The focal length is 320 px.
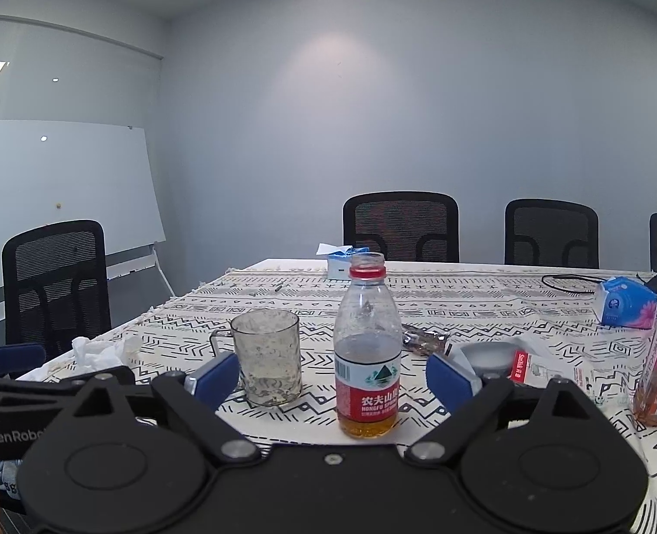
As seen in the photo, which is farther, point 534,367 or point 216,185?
point 216,185

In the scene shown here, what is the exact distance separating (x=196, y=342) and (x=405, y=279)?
56.5 cm

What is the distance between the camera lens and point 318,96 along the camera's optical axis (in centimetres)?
180.3

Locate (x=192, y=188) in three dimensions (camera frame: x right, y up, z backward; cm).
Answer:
(-96.1, 56.8, -212.9)

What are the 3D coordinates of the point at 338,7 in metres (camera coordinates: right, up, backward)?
(0.060, 1.724, -1.650)

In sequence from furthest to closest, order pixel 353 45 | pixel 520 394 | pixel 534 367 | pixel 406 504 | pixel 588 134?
pixel 353 45, pixel 588 134, pixel 534 367, pixel 520 394, pixel 406 504

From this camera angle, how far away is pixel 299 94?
183.2 cm

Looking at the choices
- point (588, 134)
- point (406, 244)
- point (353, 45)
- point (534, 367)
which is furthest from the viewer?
point (353, 45)

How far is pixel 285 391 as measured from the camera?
0.34m

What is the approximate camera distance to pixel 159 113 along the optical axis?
2126mm

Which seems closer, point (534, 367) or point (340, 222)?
point (534, 367)

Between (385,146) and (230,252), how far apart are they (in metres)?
1.20

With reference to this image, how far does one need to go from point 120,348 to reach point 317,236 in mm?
1599

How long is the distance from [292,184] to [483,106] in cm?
123.6

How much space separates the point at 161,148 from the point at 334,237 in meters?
1.53

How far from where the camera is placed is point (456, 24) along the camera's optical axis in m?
1.46

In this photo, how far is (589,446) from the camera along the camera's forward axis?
44 millimetres

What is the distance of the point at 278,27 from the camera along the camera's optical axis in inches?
70.38

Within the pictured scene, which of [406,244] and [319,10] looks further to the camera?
[319,10]

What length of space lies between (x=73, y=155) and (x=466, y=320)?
82.87 inches

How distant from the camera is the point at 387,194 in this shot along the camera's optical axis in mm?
1192

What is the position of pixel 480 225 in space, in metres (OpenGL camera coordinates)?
(0.846, 0.240, -1.670)

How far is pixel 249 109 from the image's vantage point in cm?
193.5
